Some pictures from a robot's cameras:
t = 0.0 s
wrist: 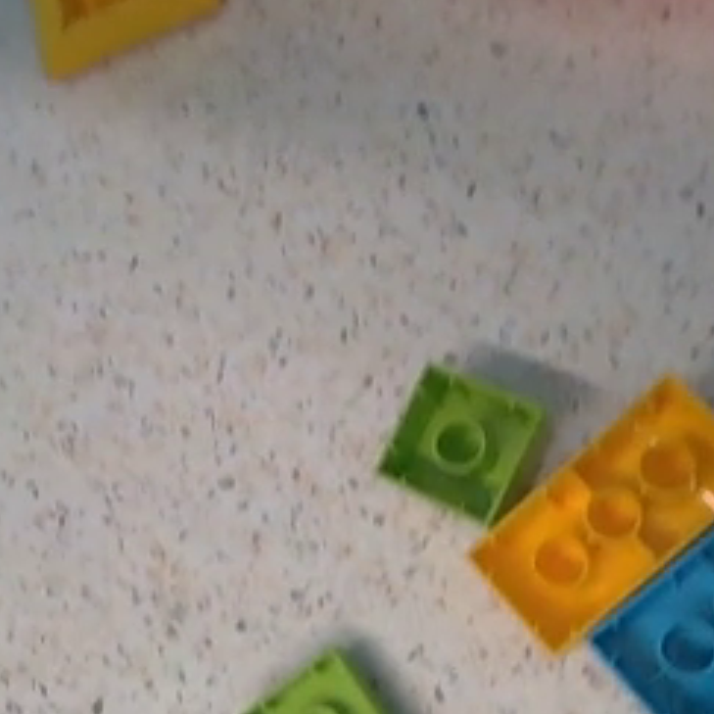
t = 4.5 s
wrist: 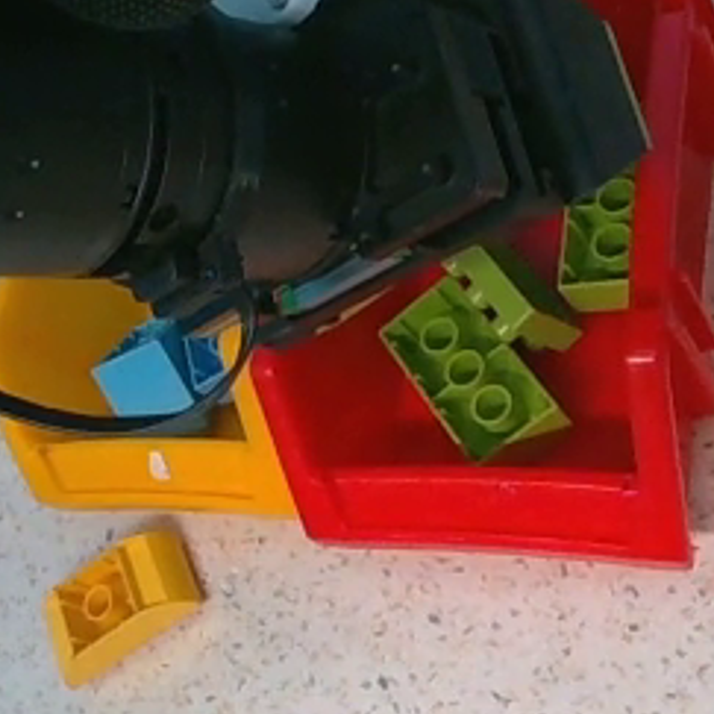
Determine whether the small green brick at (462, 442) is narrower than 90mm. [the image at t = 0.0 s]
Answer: Yes.
